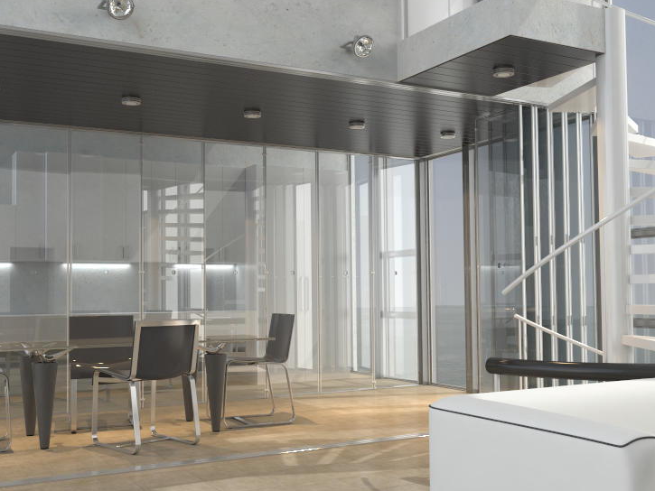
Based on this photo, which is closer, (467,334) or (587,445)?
(587,445)

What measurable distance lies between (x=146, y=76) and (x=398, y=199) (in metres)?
4.19

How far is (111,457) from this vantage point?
5432 millimetres

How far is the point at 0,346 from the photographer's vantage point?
583 centimetres

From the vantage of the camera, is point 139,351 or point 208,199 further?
point 208,199

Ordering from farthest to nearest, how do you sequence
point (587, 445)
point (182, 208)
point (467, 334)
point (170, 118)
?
point (467, 334)
point (182, 208)
point (170, 118)
point (587, 445)

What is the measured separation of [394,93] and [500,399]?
3928 mm

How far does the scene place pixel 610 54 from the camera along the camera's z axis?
541 centimetres

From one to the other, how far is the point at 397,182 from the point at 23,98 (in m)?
4.40

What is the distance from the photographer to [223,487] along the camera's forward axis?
14.9ft

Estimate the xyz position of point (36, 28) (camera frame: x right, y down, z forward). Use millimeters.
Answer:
(-1745, -1303, 4845)

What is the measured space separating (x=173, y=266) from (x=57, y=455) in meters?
2.81

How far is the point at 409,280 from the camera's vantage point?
9419 mm

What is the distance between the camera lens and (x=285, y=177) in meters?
8.68

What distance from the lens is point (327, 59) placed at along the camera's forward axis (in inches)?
229

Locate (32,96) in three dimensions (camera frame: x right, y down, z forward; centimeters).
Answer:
(-235, -119, 642)

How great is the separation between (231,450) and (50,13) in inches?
122

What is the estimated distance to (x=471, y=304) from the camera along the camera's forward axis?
8650 millimetres

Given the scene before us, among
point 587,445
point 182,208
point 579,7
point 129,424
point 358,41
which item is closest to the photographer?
point 587,445

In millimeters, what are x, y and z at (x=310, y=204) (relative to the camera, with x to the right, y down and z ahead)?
(-189, -452, 8838)

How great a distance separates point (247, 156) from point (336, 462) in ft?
13.6

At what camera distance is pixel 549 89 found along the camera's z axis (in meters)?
6.88
